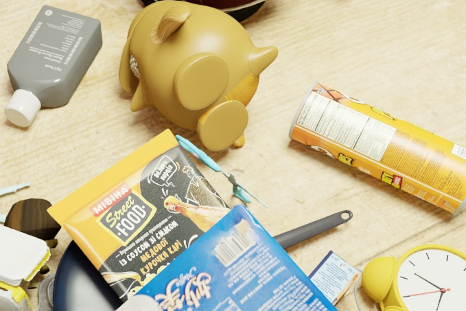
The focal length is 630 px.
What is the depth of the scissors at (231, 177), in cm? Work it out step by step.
Edges: (176, 134), (250, 202)
True size across the line of sight ≈ 11.1 cm
Size in the image = √((250 - 176)² + (202 - 134)²) = 100 px
Depth = focal length × true size / size in the image = 630 × 11.1 / 100 = 69.9 cm
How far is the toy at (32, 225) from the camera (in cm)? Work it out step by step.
Edges: (5, 217), (56, 244)
True size across the line of sight ≈ 6.4 cm
Size in the image = √((56 - 5)² + (244 - 217)²) = 58 px
Depth = focal length × true size / size in the image = 630 × 6.4 / 58 = 69.5 cm
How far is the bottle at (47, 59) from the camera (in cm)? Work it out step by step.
Edges: (81, 14), (14, 125)
True size across the line of sight ≈ 16.7 cm
Size in the image = √((81 - 14)² + (125 - 14)²) = 130 px
Depth = focal length × true size / size in the image = 630 × 16.7 / 130 = 80.9 cm
